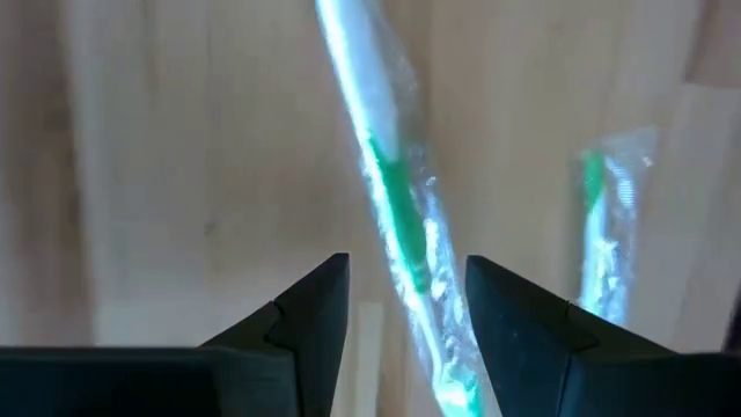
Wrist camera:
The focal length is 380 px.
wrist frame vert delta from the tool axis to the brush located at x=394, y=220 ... 0.01 meters up
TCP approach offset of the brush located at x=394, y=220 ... 0.02 meters
